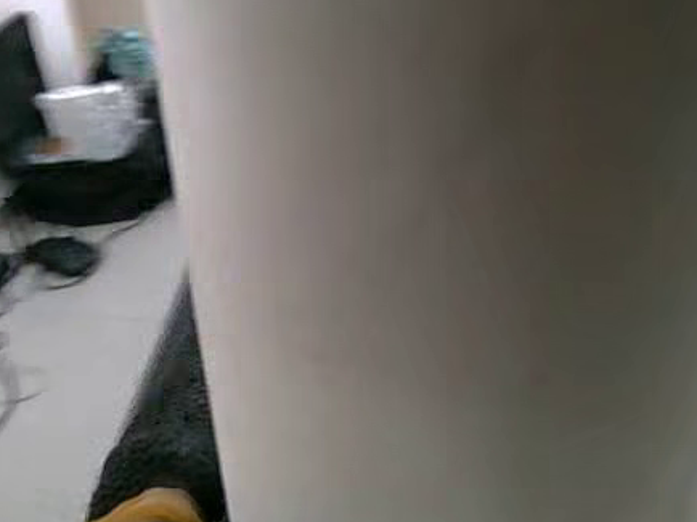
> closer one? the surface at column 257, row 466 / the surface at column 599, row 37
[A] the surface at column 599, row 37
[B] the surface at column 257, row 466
A
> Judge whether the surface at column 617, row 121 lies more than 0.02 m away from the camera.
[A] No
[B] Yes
B
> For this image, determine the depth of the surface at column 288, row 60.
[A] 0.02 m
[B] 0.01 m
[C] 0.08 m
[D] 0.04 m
D
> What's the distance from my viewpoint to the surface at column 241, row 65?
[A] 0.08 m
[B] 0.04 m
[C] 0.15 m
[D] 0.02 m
B
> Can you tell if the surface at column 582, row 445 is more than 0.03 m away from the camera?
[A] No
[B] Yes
B
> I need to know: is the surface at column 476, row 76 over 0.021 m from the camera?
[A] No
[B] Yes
B
